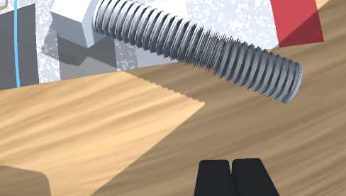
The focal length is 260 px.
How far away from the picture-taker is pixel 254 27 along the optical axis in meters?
0.12

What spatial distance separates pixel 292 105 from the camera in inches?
4.93

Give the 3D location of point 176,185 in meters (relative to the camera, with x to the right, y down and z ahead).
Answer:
(0.002, 0.045, 0.132)

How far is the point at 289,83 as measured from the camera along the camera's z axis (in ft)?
0.33

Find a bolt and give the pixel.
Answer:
(153, 30)

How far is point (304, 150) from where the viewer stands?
12.6cm

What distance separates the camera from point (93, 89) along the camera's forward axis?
0.13 metres

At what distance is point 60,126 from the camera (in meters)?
0.14

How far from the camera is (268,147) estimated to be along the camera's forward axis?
127mm

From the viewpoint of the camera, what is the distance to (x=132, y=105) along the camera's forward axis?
132 millimetres

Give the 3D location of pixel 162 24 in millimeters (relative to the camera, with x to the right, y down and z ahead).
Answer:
(-5, -30, 105)
